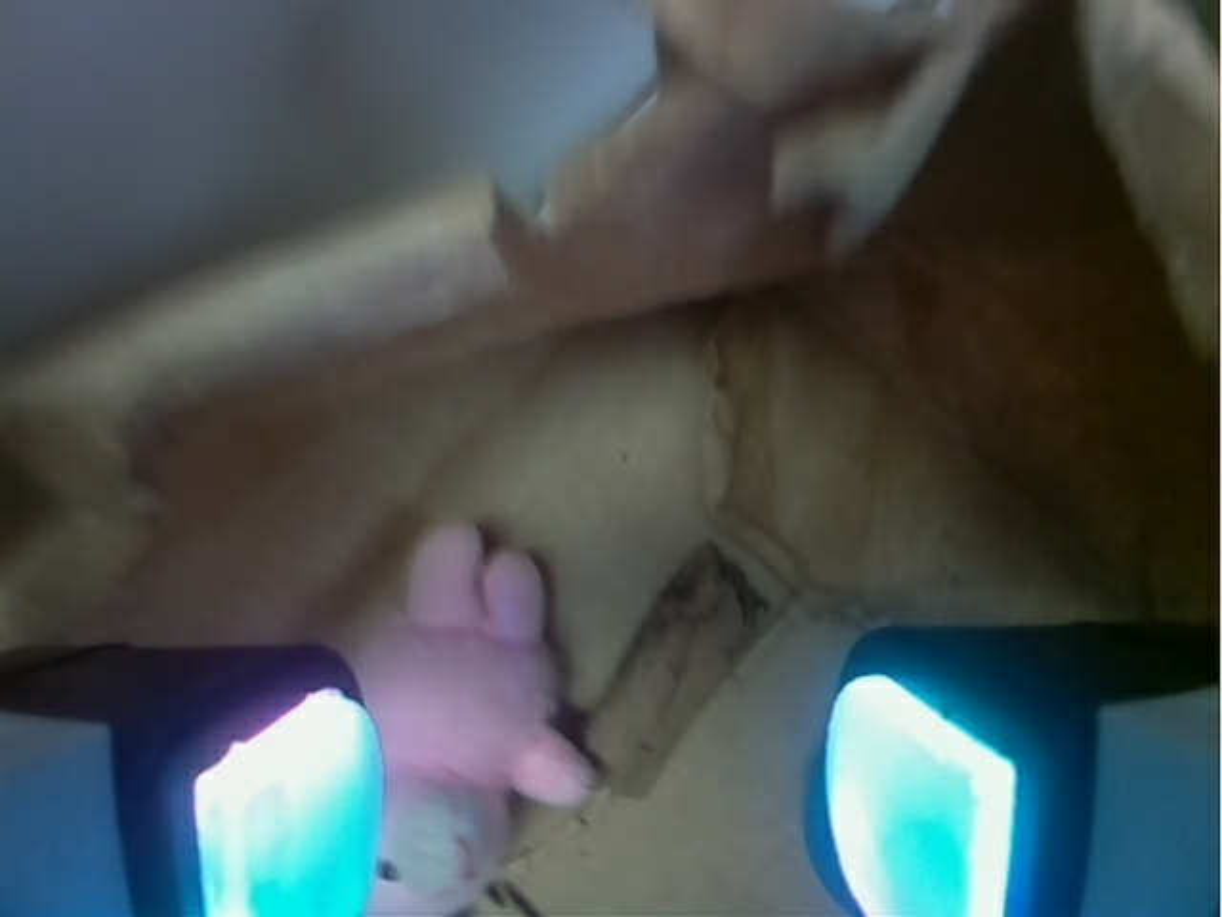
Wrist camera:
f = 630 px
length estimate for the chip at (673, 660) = 5.4 centimetres
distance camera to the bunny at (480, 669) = 12.4 centimetres
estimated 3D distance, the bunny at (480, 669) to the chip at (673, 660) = 4.1 centimetres
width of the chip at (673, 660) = 2.0 centimetres
